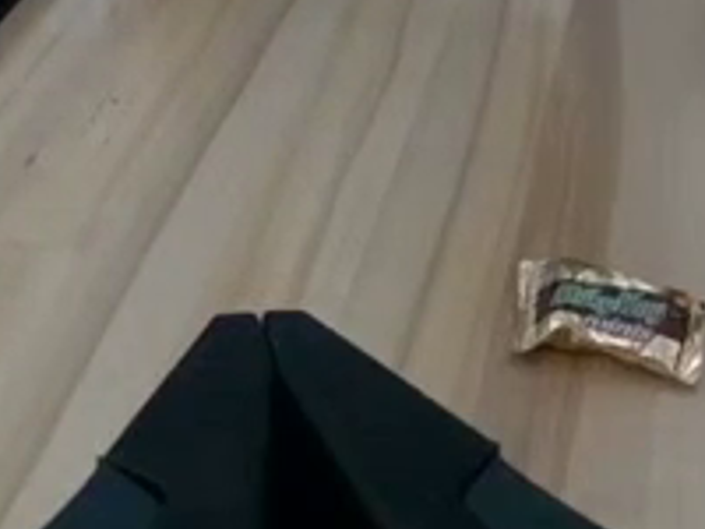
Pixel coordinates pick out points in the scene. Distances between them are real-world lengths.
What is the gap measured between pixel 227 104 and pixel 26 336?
0.134 metres

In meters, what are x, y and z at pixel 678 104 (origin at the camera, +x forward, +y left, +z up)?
(0.430, -0.114, 0.058)

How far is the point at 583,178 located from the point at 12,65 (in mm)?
244

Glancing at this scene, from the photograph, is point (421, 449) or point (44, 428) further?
point (44, 428)

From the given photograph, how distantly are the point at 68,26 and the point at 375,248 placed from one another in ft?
0.674

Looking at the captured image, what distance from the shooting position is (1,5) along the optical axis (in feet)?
1.676

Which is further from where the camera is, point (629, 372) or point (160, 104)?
point (160, 104)

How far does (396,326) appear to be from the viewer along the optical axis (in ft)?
1.174

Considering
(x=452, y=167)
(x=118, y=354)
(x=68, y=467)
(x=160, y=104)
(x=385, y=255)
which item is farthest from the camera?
(x=160, y=104)

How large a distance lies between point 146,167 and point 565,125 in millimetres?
152

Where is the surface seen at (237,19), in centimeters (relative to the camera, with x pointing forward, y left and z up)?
(49.4, 5.0, 10.7)

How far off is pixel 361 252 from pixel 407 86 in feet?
0.313

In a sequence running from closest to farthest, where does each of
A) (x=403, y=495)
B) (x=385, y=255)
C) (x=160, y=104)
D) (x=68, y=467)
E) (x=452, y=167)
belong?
(x=403, y=495), (x=68, y=467), (x=385, y=255), (x=452, y=167), (x=160, y=104)

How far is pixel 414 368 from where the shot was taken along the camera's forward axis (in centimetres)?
34.6

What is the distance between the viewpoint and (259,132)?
433 millimetres

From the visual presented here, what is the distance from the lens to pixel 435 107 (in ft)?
1.434

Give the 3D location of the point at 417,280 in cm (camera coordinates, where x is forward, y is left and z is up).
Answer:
(37.1, -1.9, -0.4)

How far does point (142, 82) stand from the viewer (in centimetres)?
46.2

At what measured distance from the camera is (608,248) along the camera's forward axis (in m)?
0.378

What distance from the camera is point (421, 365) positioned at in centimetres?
34.7

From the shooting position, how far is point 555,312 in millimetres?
346

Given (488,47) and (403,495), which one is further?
(488,47)
